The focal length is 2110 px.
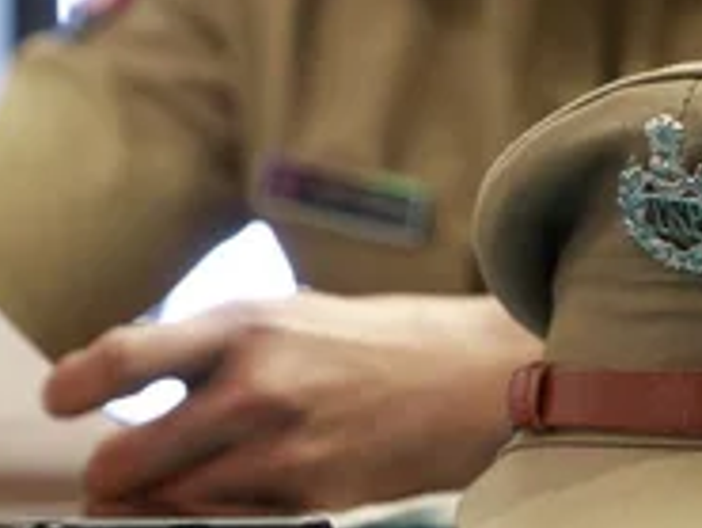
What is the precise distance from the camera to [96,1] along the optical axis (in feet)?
3.96

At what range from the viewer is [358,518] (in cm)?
60

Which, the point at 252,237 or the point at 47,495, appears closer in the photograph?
the point at 47,495

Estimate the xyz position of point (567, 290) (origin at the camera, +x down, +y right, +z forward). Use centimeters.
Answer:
(1, 6, 54)

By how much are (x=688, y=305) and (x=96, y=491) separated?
0.22 meters

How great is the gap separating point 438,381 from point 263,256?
0.59 m

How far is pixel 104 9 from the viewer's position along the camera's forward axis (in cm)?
120

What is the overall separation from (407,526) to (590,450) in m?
0.10

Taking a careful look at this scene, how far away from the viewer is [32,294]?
3.64ft

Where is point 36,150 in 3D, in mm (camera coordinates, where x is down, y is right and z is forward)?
(-61, -169, 1137)

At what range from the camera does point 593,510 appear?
499mm

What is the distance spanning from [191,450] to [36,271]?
50cm

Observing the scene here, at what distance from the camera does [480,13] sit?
3.21ft

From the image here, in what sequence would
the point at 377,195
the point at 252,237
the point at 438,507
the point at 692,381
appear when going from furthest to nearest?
1. the point at 252,237
2. the point at 377,195
3. the point at 438,507
4. the point at 692,381

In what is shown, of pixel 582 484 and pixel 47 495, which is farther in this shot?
pixel 47 495

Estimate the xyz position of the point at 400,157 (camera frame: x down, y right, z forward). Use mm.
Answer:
(-50, 23, 1003)

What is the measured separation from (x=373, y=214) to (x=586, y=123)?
0.50 metres

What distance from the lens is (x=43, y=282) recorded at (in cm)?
111

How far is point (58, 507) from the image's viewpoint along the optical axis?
65 cm

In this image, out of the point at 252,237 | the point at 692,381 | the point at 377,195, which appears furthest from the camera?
the point at 252,237

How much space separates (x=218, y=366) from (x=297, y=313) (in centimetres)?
3

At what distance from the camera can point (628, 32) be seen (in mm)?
926

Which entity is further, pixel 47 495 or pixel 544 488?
pixel 47 495
